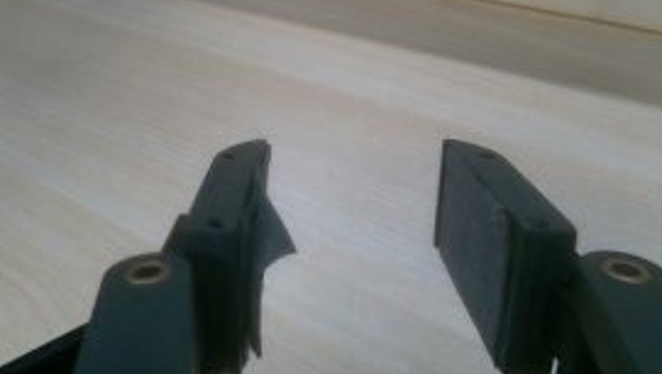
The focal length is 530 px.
Which is nearer in depth, pixel x=575, y=345 or pixel x=389, y=86?
a. pixel x=389, y=86
b. pixel x=575, y=345
b
Who is nearer to the camera, pixel x=240, y=191 or pixel x=15, y=267?
a. pixel x=15, y=267
b. pixel x=240, y=191
b
What's the distance to pixel x=150, y=128 from the camera position?
a. 213mm
b. 348mm
c. 569mm
d. 131mm
a
the depth at pixel x=370, y=1?
a. 217mm
b. 114mm
a
Say whether pixel x=455, y=45 is located less than 500mm from the camera that shot this.
a. No
b. Yes
b
Can you measure pixel x=575, y=345 to pixel x=150, y=128?
a. 21mm
b. 43mm
c. 89mm
d. 183mm
d
How far is pixel x=15, y=267 located from pixel x=455, y=45?
a. 117mm
b. 297mm
c. 186mm
d. 473mm
c
